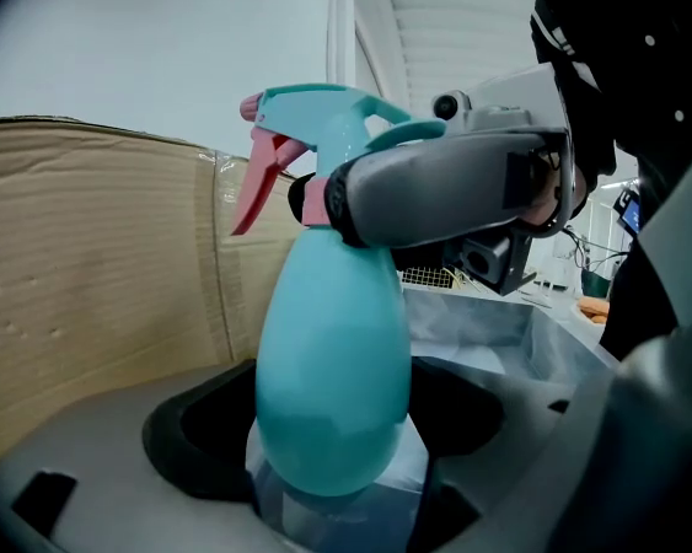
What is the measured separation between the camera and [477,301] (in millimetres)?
412

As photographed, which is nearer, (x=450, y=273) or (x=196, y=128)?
(x=196, y=128)

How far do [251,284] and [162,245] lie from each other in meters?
0.10

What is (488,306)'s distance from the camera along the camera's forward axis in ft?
1.32

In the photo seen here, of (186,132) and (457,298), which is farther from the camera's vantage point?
(457,298)

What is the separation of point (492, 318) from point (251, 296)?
20.68 inches

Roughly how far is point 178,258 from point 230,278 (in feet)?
0.17

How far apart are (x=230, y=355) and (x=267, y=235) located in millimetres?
136

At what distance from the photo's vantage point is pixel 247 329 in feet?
0.59

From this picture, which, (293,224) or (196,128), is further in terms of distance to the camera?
(293,224)

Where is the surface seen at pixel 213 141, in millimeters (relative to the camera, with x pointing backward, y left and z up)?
(-125, 124, 127)

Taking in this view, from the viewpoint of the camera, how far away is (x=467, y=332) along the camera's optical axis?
16.87 inches

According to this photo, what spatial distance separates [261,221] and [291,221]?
0.06 m

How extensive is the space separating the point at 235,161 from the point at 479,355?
579mm

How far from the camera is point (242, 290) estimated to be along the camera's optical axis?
0.17 m

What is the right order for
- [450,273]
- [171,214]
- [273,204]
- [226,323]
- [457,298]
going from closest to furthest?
1. [171,214]
2. [226,323]
3. [273,204]
4. [457,298]
5. [450,273]

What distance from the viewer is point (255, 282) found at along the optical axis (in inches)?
7.32

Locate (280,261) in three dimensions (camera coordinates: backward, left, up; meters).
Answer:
(-0.222, 0.081, 0.019)

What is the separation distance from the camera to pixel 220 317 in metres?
0.15

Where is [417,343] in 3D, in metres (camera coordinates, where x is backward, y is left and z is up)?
(-0.459, -0.186, -0.175)

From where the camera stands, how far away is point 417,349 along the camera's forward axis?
437 millimetres

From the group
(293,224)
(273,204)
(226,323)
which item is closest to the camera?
(226,323)

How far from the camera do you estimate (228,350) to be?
6.28 inches
